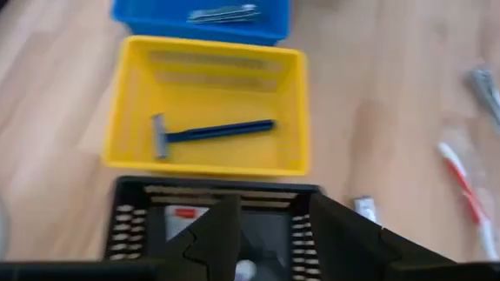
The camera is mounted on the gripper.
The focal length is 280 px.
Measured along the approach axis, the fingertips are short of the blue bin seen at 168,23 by 0.169 m.
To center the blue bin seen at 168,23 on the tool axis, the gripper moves 0.082 m to the left and 0.083 m up.
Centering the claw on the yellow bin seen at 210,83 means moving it 0.051 m to the left and 0.031 m up.
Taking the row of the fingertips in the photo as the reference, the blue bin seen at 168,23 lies above it.
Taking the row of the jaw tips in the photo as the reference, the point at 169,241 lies below it.
